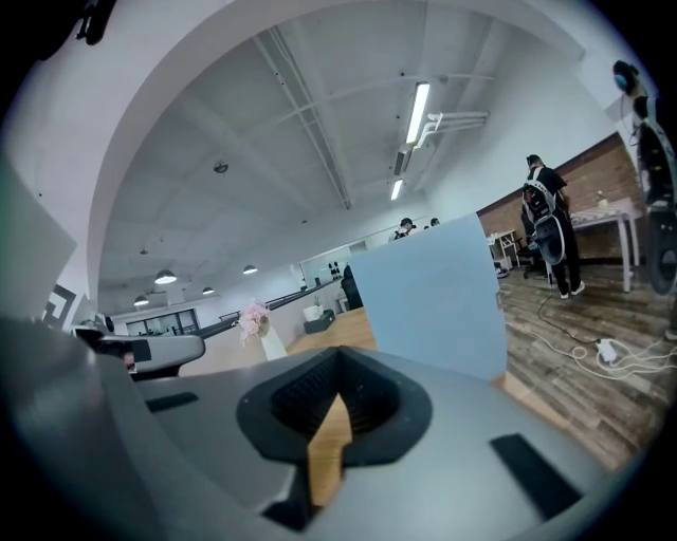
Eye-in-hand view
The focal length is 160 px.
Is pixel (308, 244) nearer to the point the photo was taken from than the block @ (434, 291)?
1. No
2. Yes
1
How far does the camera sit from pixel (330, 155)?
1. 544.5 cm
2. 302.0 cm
2
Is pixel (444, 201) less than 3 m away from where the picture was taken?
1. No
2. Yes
1
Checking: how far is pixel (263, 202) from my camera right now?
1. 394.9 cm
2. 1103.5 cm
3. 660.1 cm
1
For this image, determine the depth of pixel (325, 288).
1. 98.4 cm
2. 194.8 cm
2
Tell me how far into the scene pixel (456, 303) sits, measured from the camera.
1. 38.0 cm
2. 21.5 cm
2
